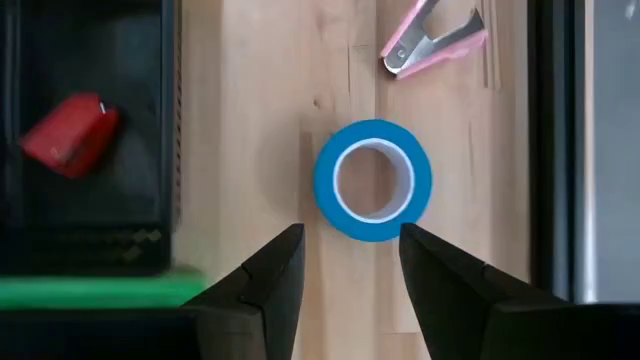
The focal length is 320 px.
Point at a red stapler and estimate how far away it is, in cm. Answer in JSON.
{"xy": [72, 133], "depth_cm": 14.9}
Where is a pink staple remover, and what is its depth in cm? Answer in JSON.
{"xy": [433, 43], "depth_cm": 17.5}
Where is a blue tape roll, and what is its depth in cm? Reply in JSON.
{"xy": [372, 180], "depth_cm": 18.6}
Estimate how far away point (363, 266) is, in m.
0.185
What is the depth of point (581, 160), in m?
0.178
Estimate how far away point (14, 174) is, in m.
0.164
